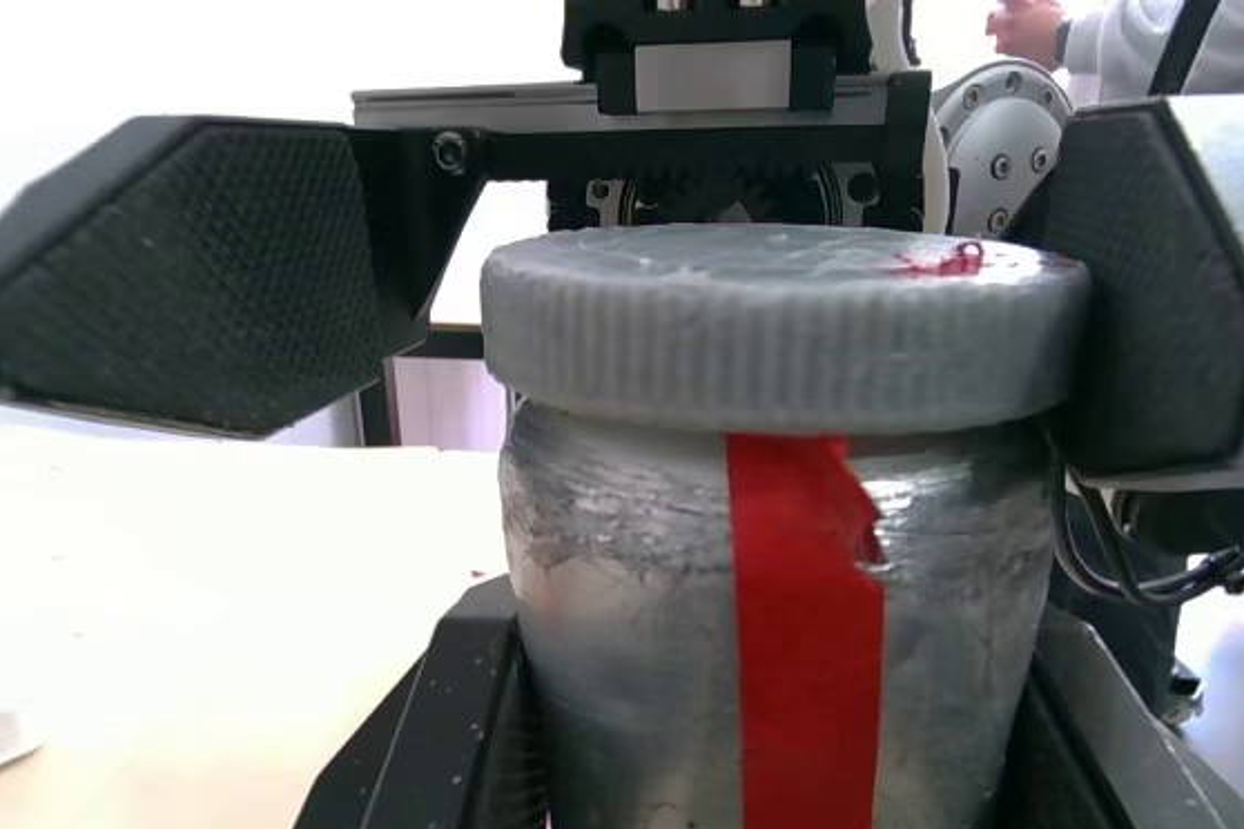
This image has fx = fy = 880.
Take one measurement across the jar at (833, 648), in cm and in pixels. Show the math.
Physical size ≈ 4.0 cm
Edges: (527, 648), (1031, 648)
Apparent size = 1031 - 527 = 504 px
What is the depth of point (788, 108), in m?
0.11
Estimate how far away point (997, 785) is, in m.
0.07
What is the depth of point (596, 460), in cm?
6.2
